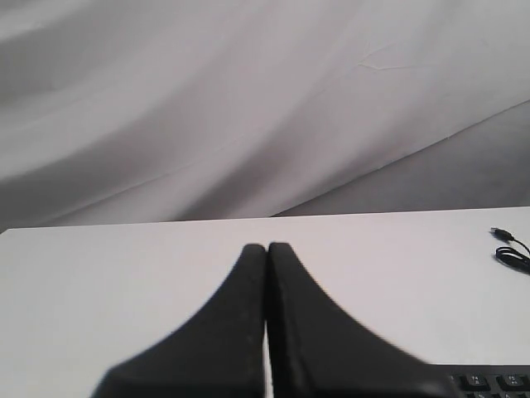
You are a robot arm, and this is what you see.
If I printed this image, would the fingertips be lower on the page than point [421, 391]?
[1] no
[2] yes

[1] no

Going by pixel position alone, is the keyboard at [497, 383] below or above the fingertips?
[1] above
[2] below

[2] below

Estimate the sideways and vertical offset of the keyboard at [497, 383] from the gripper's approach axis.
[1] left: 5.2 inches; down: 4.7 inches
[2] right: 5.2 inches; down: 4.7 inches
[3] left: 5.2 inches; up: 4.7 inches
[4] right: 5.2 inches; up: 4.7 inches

[2] right: 5.2 inches; down: 4.7 inches

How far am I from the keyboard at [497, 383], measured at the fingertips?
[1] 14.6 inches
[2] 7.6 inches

[2] 7.6 inches

